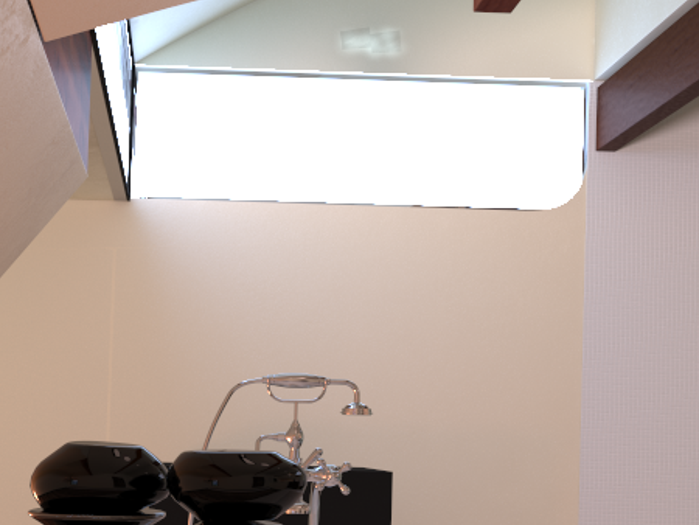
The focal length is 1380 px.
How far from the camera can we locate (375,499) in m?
4.90

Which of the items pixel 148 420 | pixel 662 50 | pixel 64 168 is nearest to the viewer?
pixel 64 168

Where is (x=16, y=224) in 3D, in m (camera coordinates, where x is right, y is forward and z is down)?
(-0.80, 3.26, -0.09)

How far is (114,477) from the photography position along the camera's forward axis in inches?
45.2

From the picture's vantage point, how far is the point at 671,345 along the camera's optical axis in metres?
6.25

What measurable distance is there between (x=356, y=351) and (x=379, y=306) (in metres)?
0.22

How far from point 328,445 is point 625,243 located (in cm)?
160

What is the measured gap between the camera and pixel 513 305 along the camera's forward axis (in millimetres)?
6201

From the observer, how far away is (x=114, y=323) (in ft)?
19.6

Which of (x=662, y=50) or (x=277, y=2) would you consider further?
(x=277, y=2)

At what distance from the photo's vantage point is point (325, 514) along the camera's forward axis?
4.87 m

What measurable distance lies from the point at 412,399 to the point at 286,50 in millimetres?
1655

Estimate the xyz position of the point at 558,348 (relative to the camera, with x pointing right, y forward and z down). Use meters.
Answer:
(0.92, 6.20, 0.39)

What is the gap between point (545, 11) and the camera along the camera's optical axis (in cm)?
644

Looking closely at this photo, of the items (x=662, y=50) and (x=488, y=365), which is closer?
(x=662, y=50)

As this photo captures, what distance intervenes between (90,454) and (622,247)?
533 centimetres

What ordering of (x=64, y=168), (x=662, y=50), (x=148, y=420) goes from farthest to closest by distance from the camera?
1. (x=148, y=420)
2. (x=662, y=50)
3. (x=64, y=168)

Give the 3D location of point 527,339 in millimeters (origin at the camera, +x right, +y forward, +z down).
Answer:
(783, 6183, 345)

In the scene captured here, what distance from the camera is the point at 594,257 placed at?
6275mm

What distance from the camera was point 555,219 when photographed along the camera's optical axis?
628 cm

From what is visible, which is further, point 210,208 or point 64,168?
point 210,208

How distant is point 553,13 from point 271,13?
1274 mm

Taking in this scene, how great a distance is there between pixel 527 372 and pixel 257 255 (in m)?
1.30
